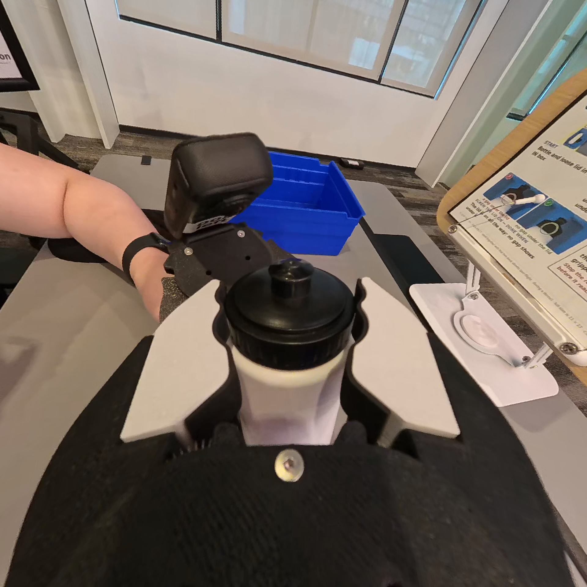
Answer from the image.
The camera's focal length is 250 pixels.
**Is the black lid located at [289, 317] located more distant from the camera compared to the table located at [63, 349]? (Y/N)**
N

**Is the blue bin located at [304, 216] located more distant from the camera compared to the spot at pixel [398, 131]? (Y/N)**
N

**Is the spot at pixel [75, 143] located more distant from the camera compared to the spot at pixel [451, 412]? (Y/N)**
Y

**Is the spot at pixel [11, 88] located more distant from the camera compared to the spot at pixel [407, 67]? (Y/N)**
N

**Is the spot at pixel [273, 363] located more distant from the camera compared to the spot at pixel [377, 34]? (Y/N)**
N

